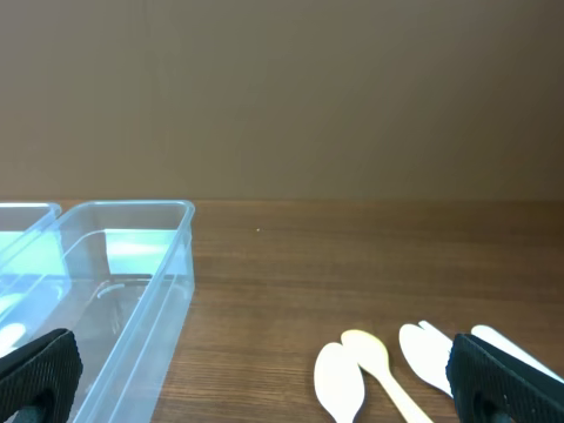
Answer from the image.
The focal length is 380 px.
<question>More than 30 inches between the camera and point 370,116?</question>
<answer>No</answer>
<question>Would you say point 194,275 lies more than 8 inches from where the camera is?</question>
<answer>Yes</answer>
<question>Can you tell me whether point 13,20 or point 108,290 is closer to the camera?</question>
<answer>Point 108,290</answer>
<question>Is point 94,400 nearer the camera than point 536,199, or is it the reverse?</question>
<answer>Point 94,400</answer>
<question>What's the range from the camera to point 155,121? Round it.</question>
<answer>23 inches</answer>
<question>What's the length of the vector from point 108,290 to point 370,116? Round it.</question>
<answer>17 inches</answer>
